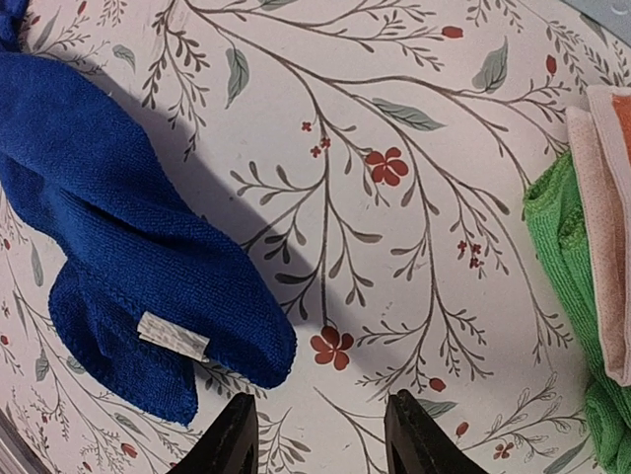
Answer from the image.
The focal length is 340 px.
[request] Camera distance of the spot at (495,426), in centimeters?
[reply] around 12.8cm
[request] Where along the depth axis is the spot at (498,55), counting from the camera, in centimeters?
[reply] around 11.7cm
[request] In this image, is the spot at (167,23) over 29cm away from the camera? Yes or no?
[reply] no
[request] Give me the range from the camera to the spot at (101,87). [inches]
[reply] around 5.2in
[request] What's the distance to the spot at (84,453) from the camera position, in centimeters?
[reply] around 15.2cm
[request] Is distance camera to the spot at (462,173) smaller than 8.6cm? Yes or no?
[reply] no
